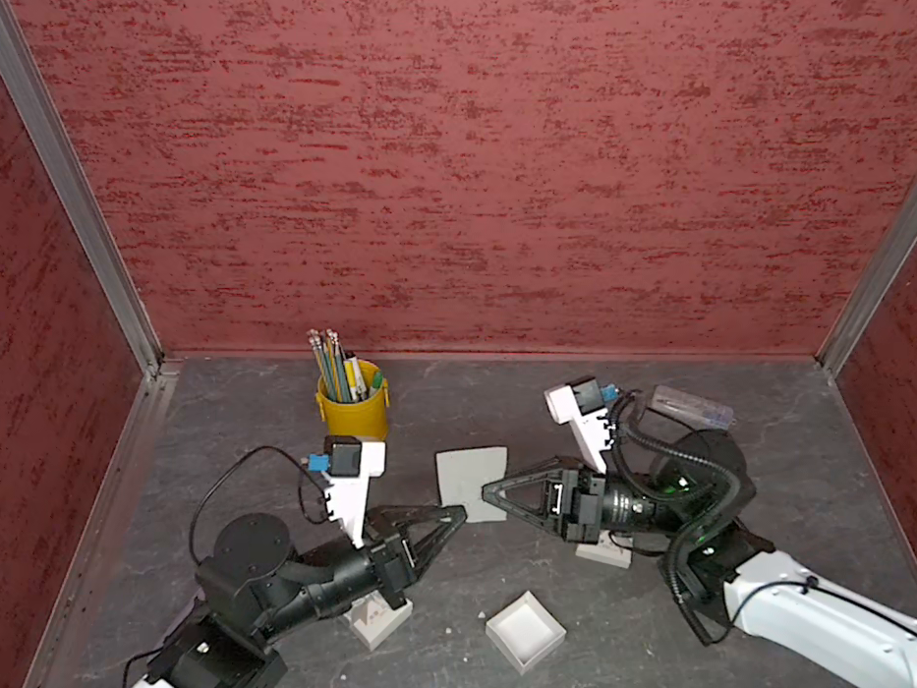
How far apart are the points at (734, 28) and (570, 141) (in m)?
0.227
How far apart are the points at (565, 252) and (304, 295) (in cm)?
42.8
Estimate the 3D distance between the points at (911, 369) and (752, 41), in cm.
53.8
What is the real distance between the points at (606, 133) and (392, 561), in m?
0.660
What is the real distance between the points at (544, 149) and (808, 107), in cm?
34.2
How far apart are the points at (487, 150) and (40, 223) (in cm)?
60.9
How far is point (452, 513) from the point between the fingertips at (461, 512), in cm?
1.3
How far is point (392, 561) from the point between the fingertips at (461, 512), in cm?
9.8
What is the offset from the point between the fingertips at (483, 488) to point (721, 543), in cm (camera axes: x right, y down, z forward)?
21.7, 4.8, -1.8
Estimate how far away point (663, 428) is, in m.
1.143
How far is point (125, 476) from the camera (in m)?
1.120
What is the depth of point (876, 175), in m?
1.003
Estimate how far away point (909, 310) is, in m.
1.069
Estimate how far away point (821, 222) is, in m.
1.066
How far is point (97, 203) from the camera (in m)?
1.038
